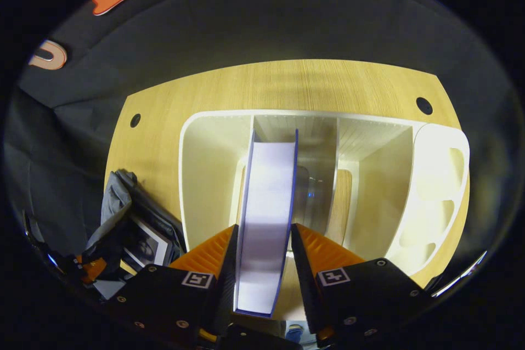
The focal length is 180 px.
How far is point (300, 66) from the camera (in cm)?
35.9
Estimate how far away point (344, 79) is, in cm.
32.3
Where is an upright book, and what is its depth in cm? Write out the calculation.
Position in the image: (267, 213)
Opposite edges: (240, 218), (291, 224)
Size in pixels = sqrt((291 - 240)**2 + (224 - 218)**2) = 51 px
Physical size ~ 4.2 cm
Depth = focal length * physical size / size in pixels = 180 * 4.2 / 51 = 14.8 cm
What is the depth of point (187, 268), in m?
0.07
